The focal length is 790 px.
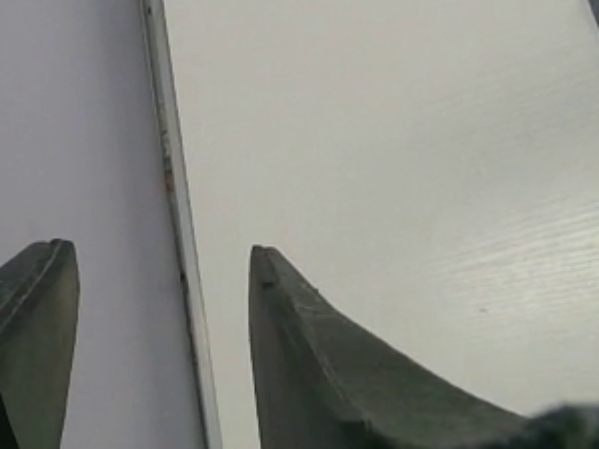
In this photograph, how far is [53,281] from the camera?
120mm

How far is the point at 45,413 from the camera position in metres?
0.117

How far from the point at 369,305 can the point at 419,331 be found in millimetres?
36

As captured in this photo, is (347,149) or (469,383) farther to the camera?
(347,149)

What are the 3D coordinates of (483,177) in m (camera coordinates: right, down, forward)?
(0.108, -0.029, 0.488)

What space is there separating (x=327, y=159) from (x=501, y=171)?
0.114m

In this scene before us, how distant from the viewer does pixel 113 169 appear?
0.593m

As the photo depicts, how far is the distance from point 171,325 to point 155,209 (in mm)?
94

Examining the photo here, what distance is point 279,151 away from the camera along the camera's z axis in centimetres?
55.6

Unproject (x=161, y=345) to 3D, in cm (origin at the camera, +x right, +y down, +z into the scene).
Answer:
(-10.5, 9.2, 59.3)

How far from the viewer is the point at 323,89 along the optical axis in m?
0.546

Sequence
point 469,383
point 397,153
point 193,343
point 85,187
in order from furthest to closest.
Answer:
1. point 193,343
2. point 85,187
3. point 397,153
4. point 469,383

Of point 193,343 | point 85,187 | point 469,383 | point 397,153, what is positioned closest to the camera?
point 469,383

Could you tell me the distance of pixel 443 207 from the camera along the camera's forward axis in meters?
0.497

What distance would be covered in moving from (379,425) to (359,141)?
466 mm

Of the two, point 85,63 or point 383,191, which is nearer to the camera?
point 383,191

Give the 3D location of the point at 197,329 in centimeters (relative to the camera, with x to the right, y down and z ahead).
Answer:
(-7.6, 7.7, 57.9)

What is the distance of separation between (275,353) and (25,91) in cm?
47.4

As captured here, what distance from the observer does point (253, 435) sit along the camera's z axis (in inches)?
21.09

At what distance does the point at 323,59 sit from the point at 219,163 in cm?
10.7

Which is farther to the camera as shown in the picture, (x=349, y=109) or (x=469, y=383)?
(x=349, y=109)

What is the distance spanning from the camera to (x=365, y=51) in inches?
21.07

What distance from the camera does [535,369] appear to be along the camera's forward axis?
461 mm
